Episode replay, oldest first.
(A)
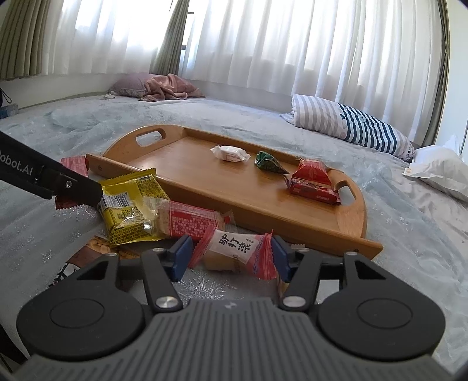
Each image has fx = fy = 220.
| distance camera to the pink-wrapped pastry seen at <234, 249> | 13.6cm. |
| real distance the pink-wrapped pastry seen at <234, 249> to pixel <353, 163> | 47.9cm. |
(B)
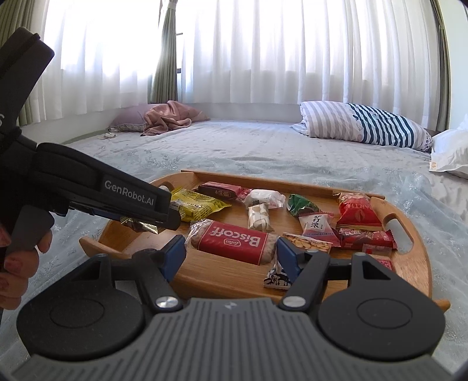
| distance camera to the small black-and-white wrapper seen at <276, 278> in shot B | 17.2cm. |
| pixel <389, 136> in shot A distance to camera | 109.6cm. |
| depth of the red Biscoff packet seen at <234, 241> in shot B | 14.3cm. |
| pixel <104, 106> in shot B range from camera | 109.2cm. |
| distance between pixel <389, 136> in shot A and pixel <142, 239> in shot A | 146.5cm. |
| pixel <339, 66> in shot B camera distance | 127.4cm. |
